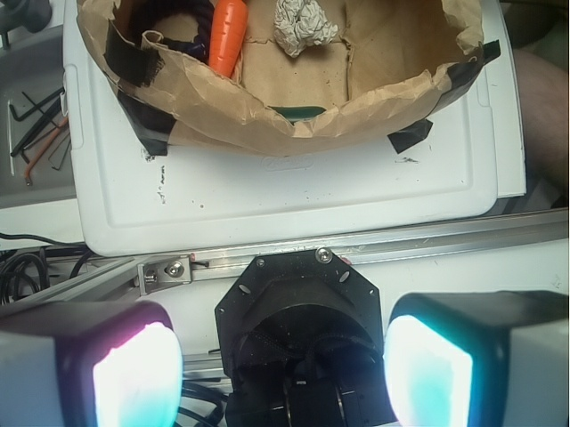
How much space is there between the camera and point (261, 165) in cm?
28.3

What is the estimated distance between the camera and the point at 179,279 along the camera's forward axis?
28.1 cm

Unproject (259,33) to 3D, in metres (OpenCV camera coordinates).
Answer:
(-0.010, -0.173, 0.268)

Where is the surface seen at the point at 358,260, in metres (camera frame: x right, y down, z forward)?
(0.085, 0.041, 0.284)

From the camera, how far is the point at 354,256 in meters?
0.284

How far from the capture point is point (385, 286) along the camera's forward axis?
0.936 ft

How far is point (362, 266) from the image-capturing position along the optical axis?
0.931 ft

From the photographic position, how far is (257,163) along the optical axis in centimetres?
28.3

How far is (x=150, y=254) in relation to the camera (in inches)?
11.04

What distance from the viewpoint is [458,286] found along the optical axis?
0.942ft

